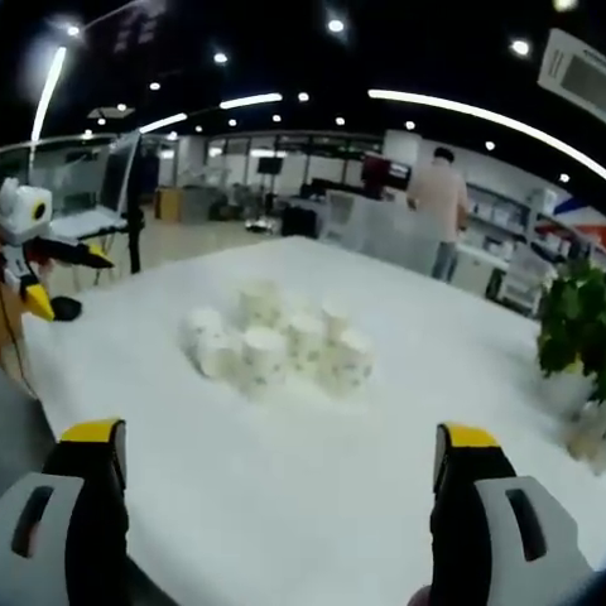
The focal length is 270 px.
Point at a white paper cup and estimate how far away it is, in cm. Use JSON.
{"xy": [304, 328], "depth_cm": 35.3}
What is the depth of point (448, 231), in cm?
190.2
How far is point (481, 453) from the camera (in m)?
0.062
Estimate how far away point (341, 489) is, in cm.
22.7
